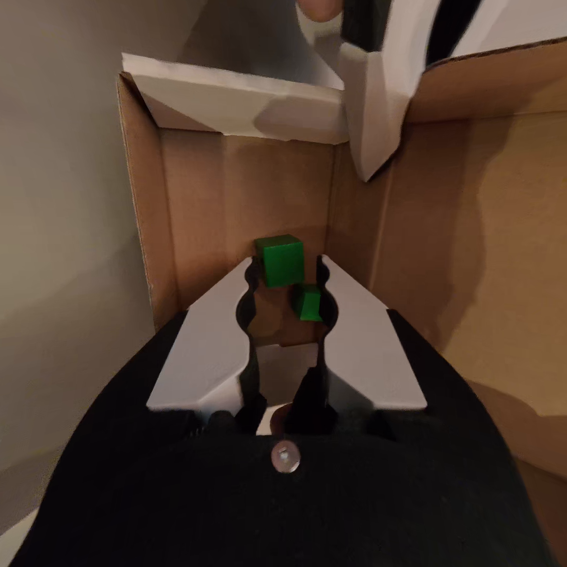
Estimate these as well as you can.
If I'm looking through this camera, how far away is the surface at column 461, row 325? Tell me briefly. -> The surface at column 461, row 325 is at a depth of 0.115 m.
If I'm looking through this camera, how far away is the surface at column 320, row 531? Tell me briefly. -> The surface at column 320, row 531 is at a depth of 0.040 m.
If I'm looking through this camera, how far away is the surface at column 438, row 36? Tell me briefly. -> The surface at column 438, row 36 is at a depth of 0.087 m.
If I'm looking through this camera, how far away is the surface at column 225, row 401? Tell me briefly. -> The surface at column 225, row 401 is at a depth of 0.067 m.
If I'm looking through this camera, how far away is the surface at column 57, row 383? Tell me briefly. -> The surface at column 57, row 383 is at a depth of 0.163 m.
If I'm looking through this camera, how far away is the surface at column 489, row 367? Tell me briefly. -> The surface at column 489, row 367 is at a depth of 0.113 m.
